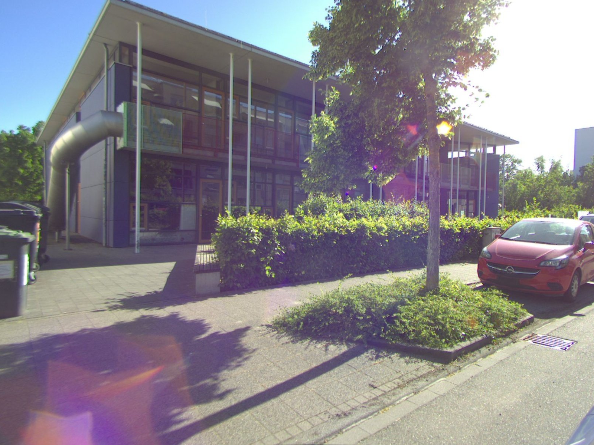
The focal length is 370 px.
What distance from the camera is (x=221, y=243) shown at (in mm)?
6523

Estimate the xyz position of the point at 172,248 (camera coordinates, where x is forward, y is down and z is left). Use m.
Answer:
(12.72, 0.86, 4.20)

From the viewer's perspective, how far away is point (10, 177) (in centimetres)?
3279

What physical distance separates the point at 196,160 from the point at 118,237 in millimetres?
3941

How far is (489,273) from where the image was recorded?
23.0 feet

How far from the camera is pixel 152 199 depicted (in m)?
14.3

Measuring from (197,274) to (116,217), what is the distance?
7.98 meters

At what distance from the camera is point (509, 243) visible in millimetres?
7134

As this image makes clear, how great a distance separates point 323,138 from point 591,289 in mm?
6413

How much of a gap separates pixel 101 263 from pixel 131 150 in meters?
4.99

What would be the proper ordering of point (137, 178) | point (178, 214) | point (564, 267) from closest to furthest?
point (564, 267)
point (137, 178)
point (178, 214)

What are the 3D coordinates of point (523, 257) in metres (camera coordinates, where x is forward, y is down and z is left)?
(7.21, 0.67, -4.57)

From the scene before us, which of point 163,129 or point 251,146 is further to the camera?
point 251,146

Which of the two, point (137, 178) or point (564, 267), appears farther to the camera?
point (137, 178)

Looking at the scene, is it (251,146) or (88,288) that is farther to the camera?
(251,146)

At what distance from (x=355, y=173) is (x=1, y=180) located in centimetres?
4197

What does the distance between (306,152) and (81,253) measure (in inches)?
314

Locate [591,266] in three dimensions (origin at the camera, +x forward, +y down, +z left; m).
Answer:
(6.90, 0.82, -5.72)

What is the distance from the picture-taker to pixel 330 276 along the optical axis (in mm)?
8035

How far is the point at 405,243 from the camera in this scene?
9.76m

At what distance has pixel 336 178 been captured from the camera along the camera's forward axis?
6.33 m

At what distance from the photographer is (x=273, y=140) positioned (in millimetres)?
15103

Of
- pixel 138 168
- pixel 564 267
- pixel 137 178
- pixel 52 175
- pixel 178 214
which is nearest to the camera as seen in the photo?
pixel 564 267
